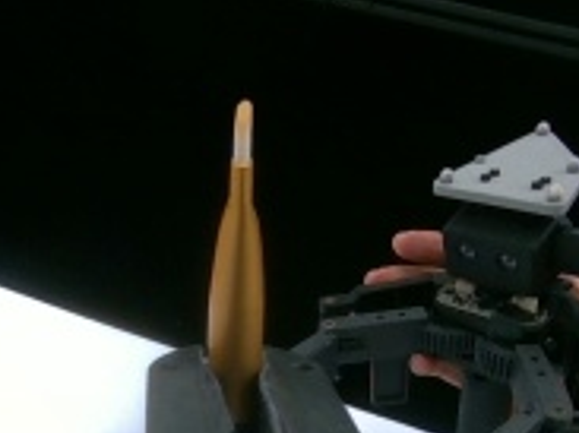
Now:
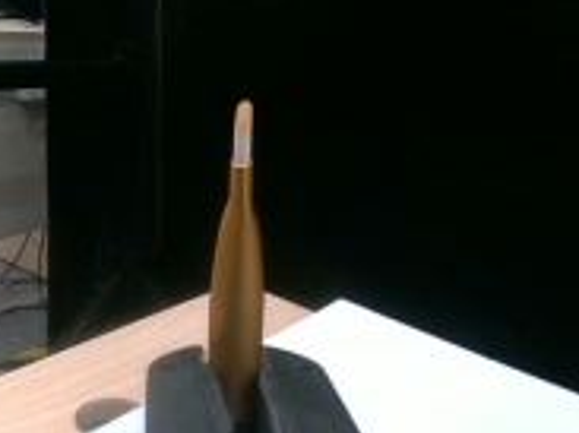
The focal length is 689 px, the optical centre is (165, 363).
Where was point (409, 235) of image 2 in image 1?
[82, 235]
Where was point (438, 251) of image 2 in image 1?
[108, 249]
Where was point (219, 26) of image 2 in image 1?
out of view
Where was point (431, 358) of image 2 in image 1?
[33, 319]
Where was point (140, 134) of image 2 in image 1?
out of view
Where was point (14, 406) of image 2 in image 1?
out of view
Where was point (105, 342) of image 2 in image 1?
out of view
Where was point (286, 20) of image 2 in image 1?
out of view
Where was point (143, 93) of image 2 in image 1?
out of view
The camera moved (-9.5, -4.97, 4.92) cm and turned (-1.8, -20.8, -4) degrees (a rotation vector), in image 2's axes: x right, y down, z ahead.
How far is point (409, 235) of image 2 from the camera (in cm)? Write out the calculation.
Match in image 1: (82, 235)
Lens distortion: small
Without the rotation = (82, 235) rotated by (1.8, 20.8, 4) degrees = (346, 212)
Disparity in x = 346 − 409 = -63 px
Pixels from centre = 346 − 165 = 181 px
Depth = (focal length × move right − pixels from centre × move ahead) ÷ disparity = (689 × (-9.5) − 181 × 4.92) ÷ (-63) = (-6545.5 − 890.52) ÷ (-63) = -7436.02 ÷ (-63) = 118.0 cm
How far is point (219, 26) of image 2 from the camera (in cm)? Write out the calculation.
Match in image 1: out of view, so can't triangulate
Estimated depth ≈ 127.7 cm
